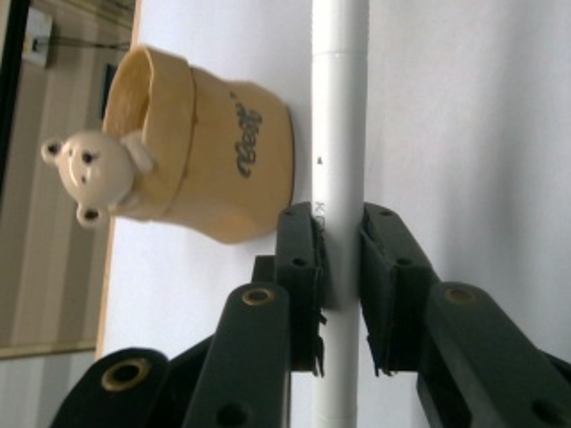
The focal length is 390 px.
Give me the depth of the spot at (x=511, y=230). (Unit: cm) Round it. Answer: 12 centimetres
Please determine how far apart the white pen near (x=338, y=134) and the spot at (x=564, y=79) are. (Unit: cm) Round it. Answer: 8 centimetres
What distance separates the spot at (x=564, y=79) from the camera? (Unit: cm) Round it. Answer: 11 centimetres
